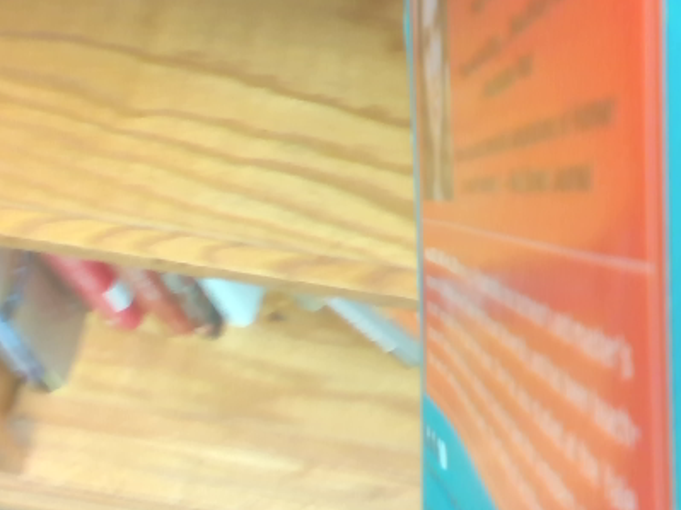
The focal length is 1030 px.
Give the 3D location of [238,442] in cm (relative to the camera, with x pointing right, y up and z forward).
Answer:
(-8.5, -15.6, 86.2)

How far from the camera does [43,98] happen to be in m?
0.562

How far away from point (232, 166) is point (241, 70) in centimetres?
6.0

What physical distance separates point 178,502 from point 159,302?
16.3cm

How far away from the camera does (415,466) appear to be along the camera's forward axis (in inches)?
33.96

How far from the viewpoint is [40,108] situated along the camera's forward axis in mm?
559

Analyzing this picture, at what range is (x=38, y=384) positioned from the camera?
844 mm

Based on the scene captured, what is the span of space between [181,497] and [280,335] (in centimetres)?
15.9

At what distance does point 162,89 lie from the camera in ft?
1.861

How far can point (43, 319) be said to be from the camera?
0.790 meters

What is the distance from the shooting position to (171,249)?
1.734 ft

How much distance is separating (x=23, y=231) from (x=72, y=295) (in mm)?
331

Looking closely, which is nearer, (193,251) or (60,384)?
(193,251)

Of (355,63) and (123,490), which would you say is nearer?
(355,63)

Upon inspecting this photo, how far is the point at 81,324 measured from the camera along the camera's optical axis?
88.6cm

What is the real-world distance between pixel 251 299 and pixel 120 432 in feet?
0.511

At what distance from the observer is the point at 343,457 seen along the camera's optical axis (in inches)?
33.93

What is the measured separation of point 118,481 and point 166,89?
0.403 metres

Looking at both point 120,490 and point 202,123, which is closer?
point 202,123

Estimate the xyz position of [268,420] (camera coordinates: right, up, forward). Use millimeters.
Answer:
(-60, -139, 870)

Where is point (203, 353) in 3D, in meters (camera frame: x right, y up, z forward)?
(-0.118, -0.086, 0.888)
